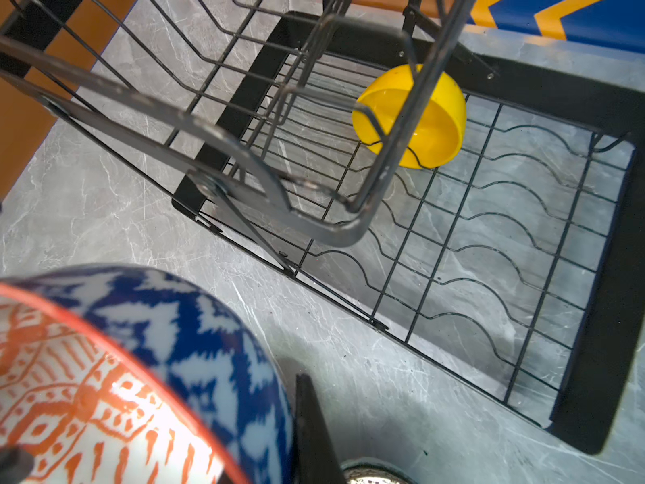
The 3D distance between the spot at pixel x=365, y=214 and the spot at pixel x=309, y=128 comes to 0.33 metres.
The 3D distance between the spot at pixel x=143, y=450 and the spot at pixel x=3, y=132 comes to 0.57 metres.
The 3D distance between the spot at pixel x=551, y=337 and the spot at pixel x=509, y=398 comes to 0.07 metres.
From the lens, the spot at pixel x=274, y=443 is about 0.06 metres away.
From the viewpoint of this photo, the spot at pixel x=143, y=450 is 0.11 metres away.
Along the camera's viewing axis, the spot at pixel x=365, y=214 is 0.08 metres out.
